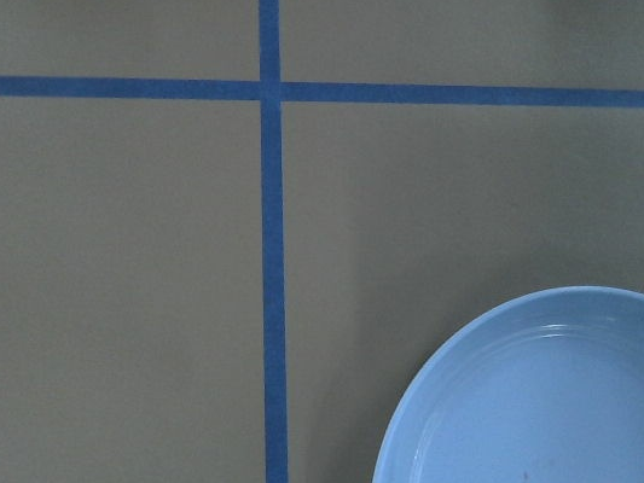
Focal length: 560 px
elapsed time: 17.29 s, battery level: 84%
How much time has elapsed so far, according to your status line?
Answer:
The elapsed time is 17.29 s.
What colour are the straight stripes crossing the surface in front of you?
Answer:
The stripes are dark blue.
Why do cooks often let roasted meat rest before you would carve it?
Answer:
Resting helps the meat hold on to its juices, so less runs out when it is cut.
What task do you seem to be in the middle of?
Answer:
No task is clear from this view, though I may be about to work with the round dish below me.
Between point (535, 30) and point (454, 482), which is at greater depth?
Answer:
point (535, 30)
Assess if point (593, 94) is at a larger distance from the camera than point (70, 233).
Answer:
yes
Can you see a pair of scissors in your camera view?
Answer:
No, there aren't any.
